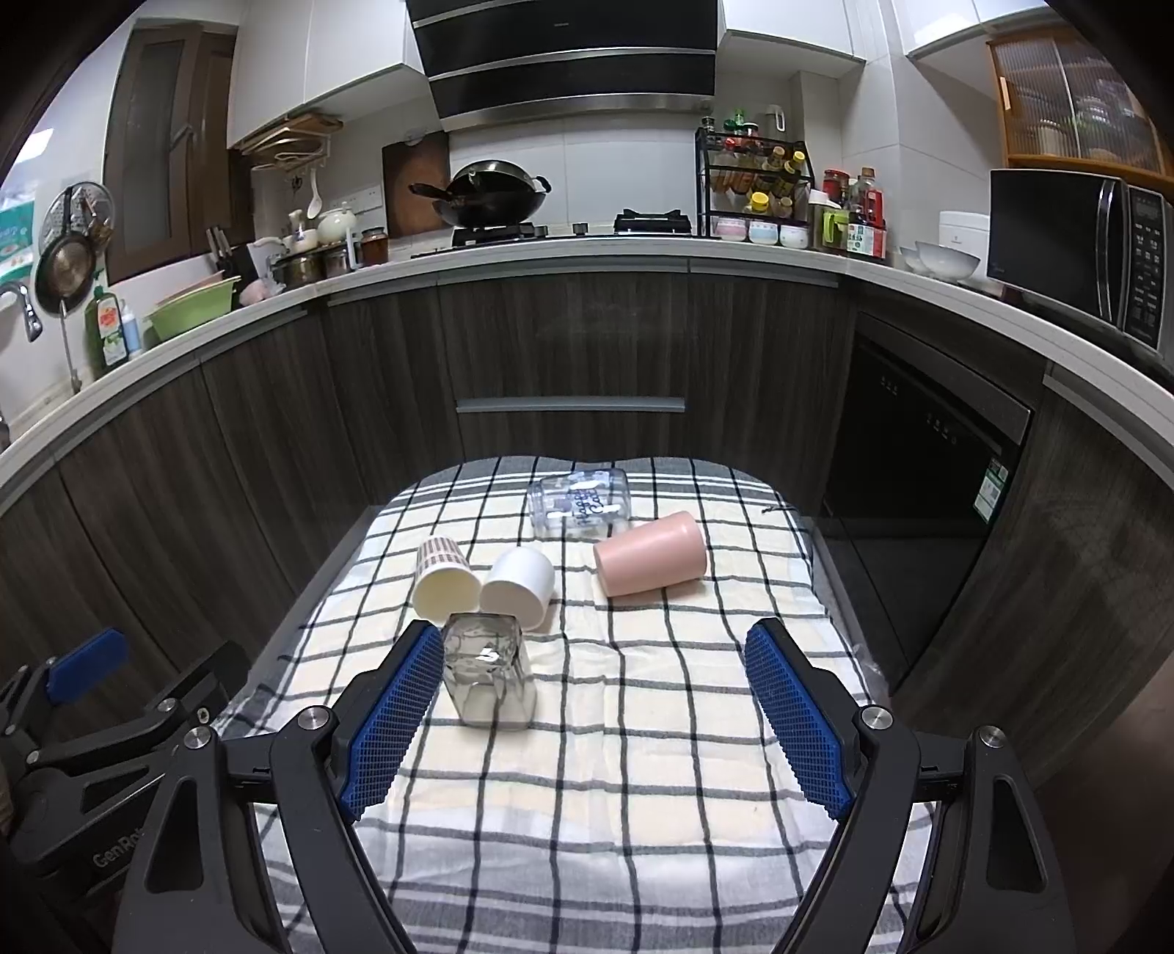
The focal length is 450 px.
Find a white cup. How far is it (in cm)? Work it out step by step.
Position in the image: (519, 584)
Edge pixels: (490, 572), (549, 598)
Span in pixels = sqrt((549 - 490)^2 + (598 - 572)^2) = 64 px
Physical span ≈ 6.1 cm
Depth = focal length * physical span / span in pixels = 450 * 6.1 / 64 = 42.9 cm
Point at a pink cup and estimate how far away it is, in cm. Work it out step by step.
Position in the image: (658, 555)
Edge pixels: (597, 569), (703, 541)
Span in pixels = sqrt((703 - 597)^2 + (569 - 541)^2) = 110 px
Physical span ≈ 11.0 cm
Depth = focal length * physical span / span in pixels = 450 * 11.0 / 110 = 45.0 cm
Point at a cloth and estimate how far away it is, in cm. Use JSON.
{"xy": [650, 816], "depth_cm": 27.3}
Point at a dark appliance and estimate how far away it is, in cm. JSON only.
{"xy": [927, 445], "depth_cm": 61.0}
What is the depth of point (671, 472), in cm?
67.8
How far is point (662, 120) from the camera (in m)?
1.062
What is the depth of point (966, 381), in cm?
47.8
